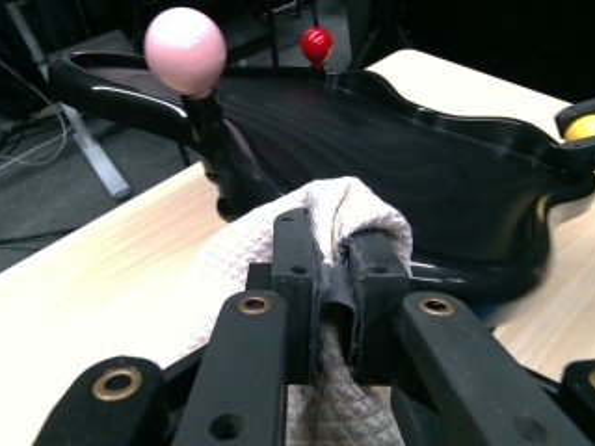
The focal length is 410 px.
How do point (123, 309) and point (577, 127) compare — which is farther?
point (123, 309)

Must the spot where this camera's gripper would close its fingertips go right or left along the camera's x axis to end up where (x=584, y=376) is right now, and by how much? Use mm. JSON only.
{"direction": "right", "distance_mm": 35}

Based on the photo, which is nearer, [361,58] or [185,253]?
[185,253]

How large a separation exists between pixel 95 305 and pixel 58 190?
52.37 inches

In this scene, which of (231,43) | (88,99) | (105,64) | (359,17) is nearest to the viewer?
(88,99)

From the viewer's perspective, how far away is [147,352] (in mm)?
345

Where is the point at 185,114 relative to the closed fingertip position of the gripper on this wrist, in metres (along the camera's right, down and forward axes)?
(-0.059, -0.059, 0.074)

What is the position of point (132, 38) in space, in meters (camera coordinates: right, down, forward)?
(-0.466, -0.524, 1.123)

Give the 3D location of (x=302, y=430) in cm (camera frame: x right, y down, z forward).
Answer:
(0.1, 4.5, 8.7)

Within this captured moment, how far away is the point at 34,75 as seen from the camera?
5.378 feet

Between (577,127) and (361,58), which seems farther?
(361,58)

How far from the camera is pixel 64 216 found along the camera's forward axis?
1.395 metres

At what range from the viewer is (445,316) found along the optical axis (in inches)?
2.75

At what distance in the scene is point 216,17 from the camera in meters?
1.294

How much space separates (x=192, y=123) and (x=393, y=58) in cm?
56.5

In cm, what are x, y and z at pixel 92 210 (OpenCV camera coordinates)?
(-72.8, -4.3, 140.3)

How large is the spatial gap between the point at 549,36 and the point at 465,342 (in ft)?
4.150

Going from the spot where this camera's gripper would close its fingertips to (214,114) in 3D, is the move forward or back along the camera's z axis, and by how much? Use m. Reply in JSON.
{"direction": "forward", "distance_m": 0.056}

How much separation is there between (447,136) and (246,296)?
29.9 centimetres

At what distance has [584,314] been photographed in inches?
13.24

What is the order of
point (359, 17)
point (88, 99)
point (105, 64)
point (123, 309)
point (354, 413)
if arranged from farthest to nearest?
point (359, 17), point (123, 309), point (105, 64), point (88, 99), point (354, 413)

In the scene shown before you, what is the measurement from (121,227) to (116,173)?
45.18 inches

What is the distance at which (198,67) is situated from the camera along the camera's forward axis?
5.82 inches

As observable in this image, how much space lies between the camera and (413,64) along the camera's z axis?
2.084 ft

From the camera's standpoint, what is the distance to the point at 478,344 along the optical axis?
2.48 inches

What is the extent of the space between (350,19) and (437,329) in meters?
1.651

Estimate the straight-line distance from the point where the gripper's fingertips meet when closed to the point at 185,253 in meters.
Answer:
0.328
